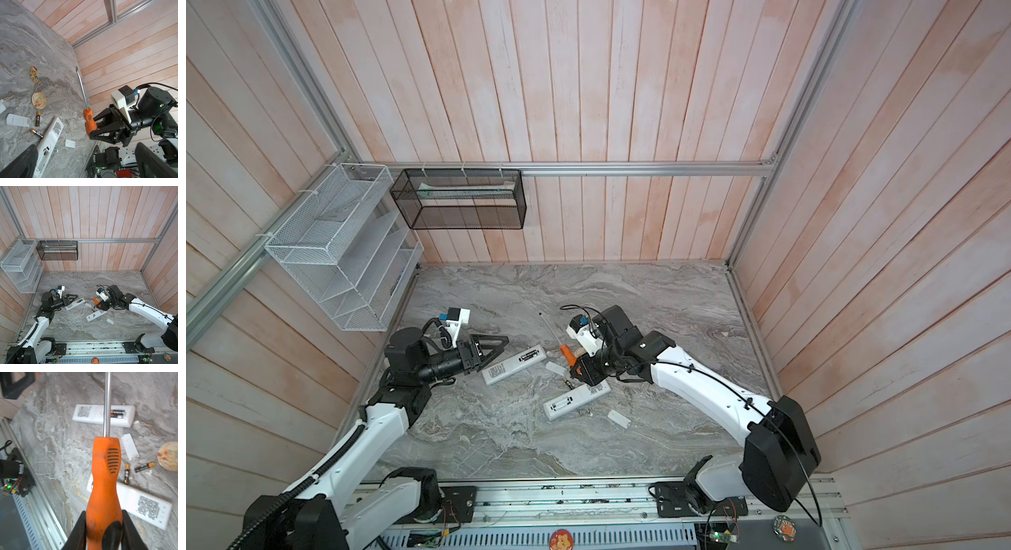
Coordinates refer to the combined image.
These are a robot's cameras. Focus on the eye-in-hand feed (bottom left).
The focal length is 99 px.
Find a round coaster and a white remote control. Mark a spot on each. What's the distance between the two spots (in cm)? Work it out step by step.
Round coaster: at (174, 456), depth ≈ 20.0 cm
White remote control: at (143, 506), depth ≈ 19.8 cm
Difference in the image plane ≈ 11.3 cm
Depth difference = 20.0 - 19.8 = 0.2 cm
Straight-line distance = sqrt(difference in the image plane^2 + depth difference^2) = sqrt(11.3^2 + 0.2^2) = 11.3 cm
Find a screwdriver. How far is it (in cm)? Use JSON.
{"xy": [105, 472], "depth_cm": 6.9}
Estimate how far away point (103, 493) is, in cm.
7.1
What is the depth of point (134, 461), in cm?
23.5
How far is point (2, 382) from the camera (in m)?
0.15
